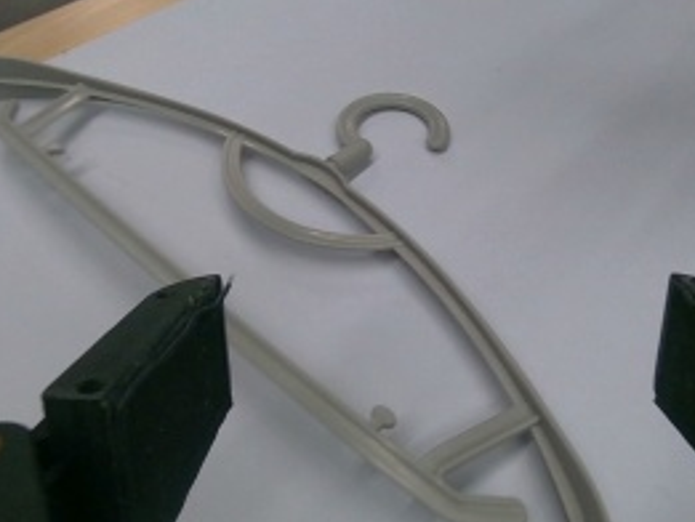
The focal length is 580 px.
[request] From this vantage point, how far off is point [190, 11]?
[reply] approx. 42.1 centimeters
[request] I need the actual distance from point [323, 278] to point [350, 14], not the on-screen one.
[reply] approx. 22.9 centimeters
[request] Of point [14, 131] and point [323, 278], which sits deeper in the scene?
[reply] point [14, 131]
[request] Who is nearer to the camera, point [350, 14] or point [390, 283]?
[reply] point [390, 283]
